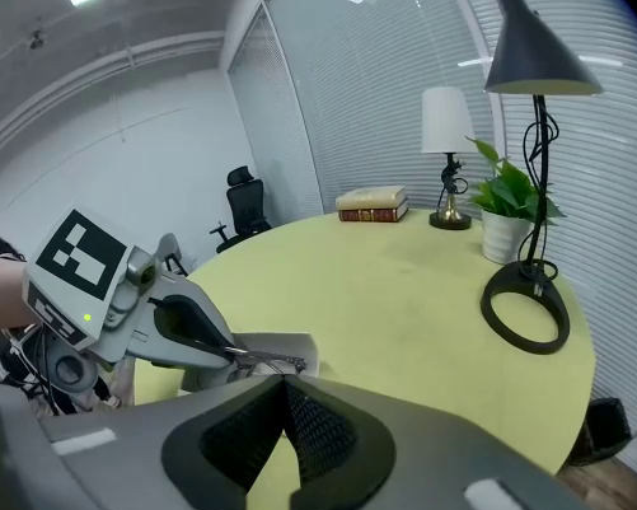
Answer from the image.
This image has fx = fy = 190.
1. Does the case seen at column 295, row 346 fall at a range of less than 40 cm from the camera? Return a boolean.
true
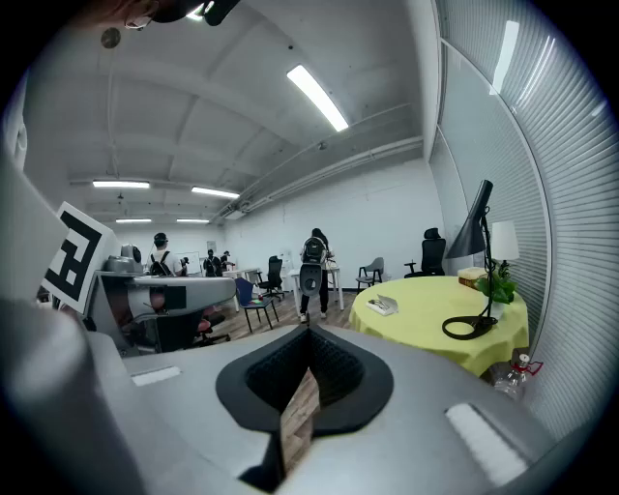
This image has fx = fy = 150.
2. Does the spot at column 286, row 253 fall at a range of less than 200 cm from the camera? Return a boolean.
false
